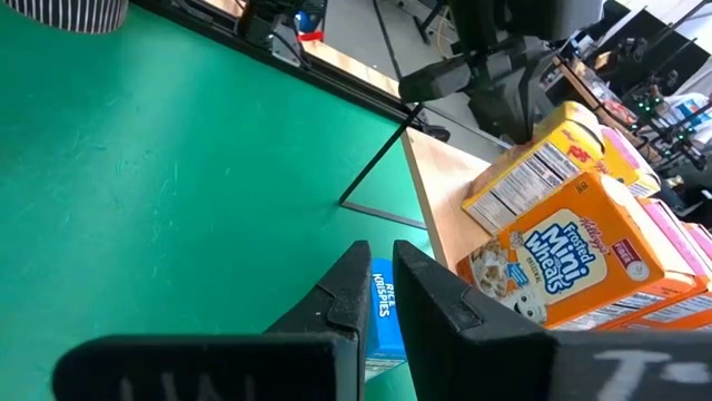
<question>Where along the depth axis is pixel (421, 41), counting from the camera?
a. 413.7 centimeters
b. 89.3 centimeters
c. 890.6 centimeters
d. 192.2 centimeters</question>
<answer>a. 413.7 centimeters</answer>
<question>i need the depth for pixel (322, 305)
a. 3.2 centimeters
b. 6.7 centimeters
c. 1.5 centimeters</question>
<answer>b. 6.7 centimeters</answer>
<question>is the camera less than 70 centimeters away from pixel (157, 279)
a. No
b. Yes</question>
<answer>b. Yes</answer>
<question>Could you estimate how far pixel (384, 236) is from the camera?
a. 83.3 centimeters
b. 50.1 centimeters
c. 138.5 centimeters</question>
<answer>b. 50.1 centimeters</answer>
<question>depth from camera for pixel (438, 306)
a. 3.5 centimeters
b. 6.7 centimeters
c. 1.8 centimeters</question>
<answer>b. 6.7 centimeters</answer>
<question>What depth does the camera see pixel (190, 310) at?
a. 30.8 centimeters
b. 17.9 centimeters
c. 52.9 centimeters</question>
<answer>a. 30.8 centimeters</answer>
